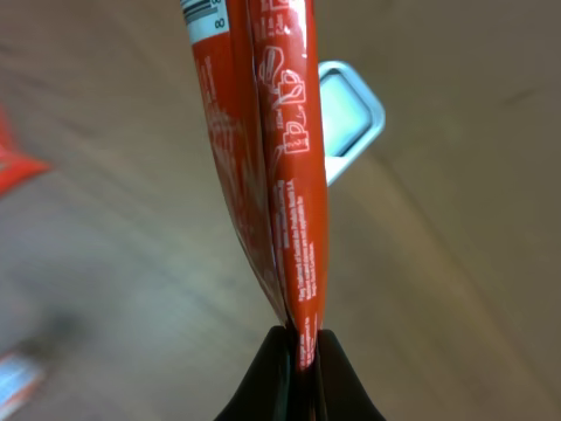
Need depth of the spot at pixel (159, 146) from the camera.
35.3 centimeters.
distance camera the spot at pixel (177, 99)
37.1 centimeters.
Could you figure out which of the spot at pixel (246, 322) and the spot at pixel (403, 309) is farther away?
The spot at pixel (403, 309).
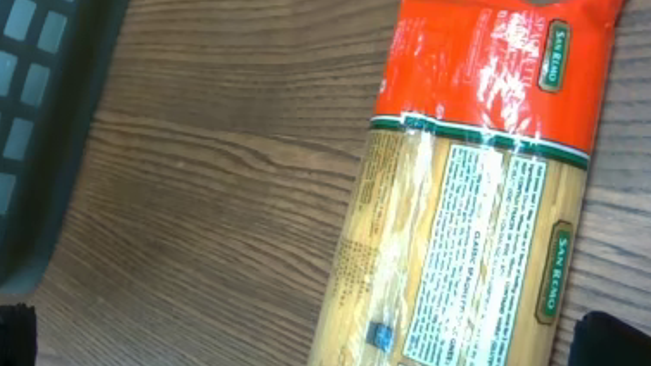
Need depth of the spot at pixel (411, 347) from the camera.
19.6 centimeters.
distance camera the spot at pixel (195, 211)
31.9 centimeters.
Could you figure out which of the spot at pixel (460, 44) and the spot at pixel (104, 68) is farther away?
The spot at pixel (104, 68).
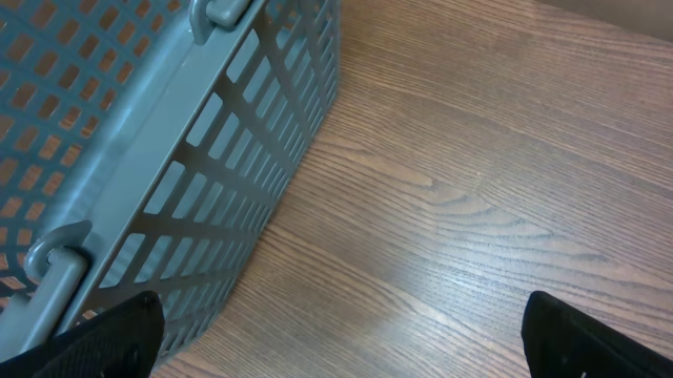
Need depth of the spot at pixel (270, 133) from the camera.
24.5 centimeters.
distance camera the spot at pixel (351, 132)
40.0 centimeters.
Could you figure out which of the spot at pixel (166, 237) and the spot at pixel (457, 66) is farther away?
The spot at pixel (457, 66).
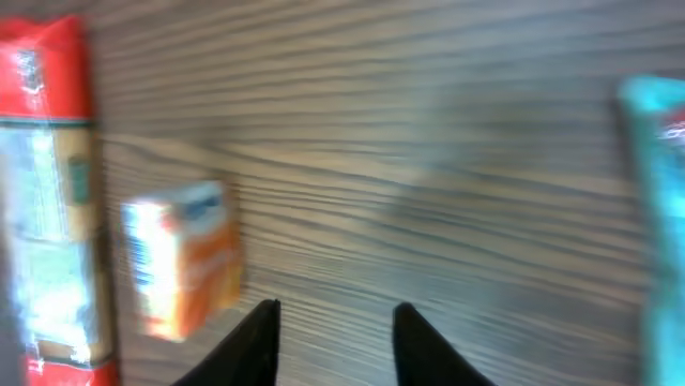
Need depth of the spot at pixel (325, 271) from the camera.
19.6 centimeters.
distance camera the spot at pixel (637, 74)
13.1 centimeters.
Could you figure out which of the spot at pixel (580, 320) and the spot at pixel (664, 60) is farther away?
The spot at pixel (580, 320).
